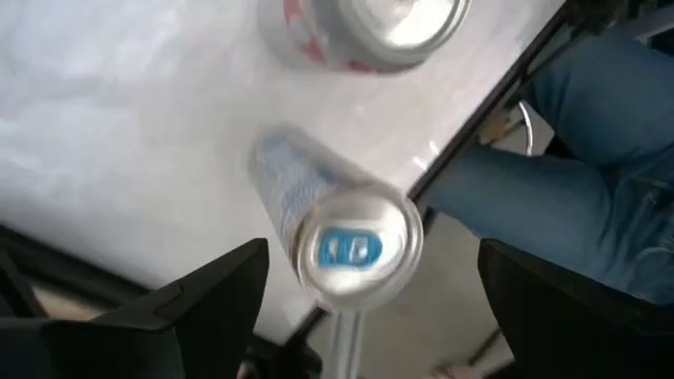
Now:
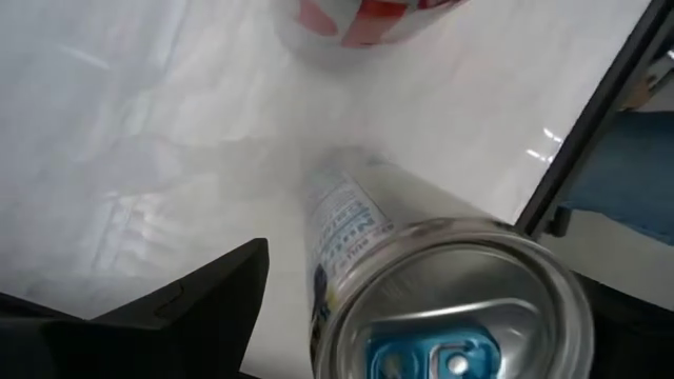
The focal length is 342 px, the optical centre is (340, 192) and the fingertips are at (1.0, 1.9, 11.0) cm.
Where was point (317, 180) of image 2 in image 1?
[277, 153]
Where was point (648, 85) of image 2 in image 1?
[505, 126]
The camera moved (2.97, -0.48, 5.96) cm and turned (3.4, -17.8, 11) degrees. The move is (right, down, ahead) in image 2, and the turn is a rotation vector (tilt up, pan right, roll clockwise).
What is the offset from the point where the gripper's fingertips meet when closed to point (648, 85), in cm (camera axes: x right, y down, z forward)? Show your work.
Same point in image 1: (505, 126)
Lens distortion: small
Corrected for the turn = (505, 126) rotated by (-3.4, 17.8, -11) degrees = (641, 86)
Shift in x = 641 - 648 = -7 px, too small to triangulate
Depth ≈ 19.5 cm
Right of the camera ≈ 17.8 cm
Down from the camera ≈ -6.2 cm
Offset = (right, down, depth) - fingertips = (17.8, -6.2, 19.5) - (1.0, 1.9, 11.0) = (16.8, -8.1, 8.5) cm
Between the fingers? no
